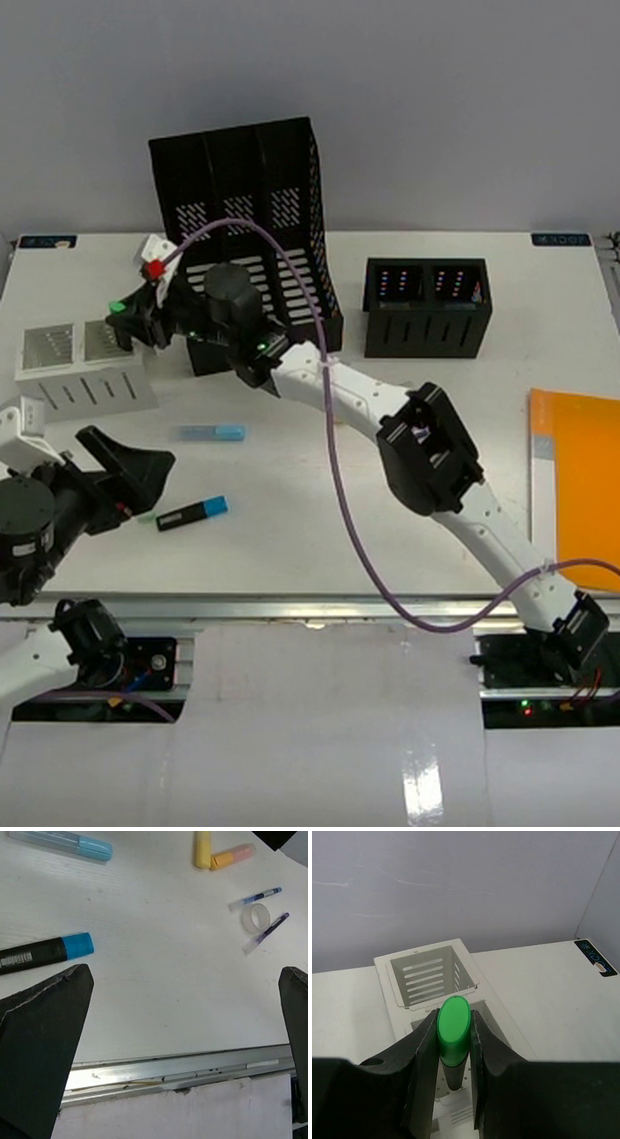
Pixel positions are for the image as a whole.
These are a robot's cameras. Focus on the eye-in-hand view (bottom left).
which way to nudge the arm for the black marker at (27, 956), left or right
1) left
2) right
1
What's the forward offset of the black marker at (27, 956) from the fingertips along the tool axis?
1) 26.7 cm
2) 57.8 cm
3) 125.2 cm
4) 12.3 cm
4
